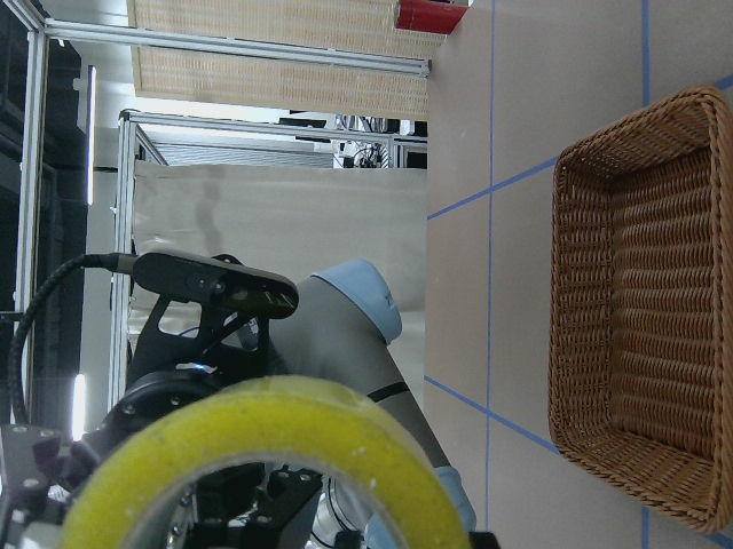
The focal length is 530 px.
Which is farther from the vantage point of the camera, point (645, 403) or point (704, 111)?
point (645, 403)

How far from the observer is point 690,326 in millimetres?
477

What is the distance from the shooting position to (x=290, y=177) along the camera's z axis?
71.28 inches

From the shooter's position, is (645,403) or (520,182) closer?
(645,403)

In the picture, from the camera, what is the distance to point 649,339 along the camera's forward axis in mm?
526

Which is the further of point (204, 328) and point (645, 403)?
point (645, 403)

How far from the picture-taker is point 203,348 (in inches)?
11.88

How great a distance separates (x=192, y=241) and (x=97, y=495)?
67.51 inches

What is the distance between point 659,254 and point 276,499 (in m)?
0.463

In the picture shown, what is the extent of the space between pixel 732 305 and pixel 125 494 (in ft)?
1.327

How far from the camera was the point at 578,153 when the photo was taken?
0.570 meters

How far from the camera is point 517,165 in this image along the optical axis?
0.855 meters

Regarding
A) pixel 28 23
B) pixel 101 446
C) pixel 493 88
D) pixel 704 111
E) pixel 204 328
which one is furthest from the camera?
pixel 28 23

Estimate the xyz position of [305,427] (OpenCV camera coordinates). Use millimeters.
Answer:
(-13, 34, 115)

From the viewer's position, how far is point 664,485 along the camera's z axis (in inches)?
17.49

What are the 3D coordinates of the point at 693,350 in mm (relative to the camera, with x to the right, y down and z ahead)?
(291, 70, 470)

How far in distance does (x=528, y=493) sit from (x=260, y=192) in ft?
4.322

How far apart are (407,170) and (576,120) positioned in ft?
3.930

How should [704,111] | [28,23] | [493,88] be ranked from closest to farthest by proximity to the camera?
[704,111], [493,88], [28,23]

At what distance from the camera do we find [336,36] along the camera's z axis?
5.522 ft

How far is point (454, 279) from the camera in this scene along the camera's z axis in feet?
3.715

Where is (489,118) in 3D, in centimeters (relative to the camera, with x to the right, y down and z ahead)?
(22.5, -28.3, 96.8)

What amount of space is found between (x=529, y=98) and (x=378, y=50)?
1025 mm
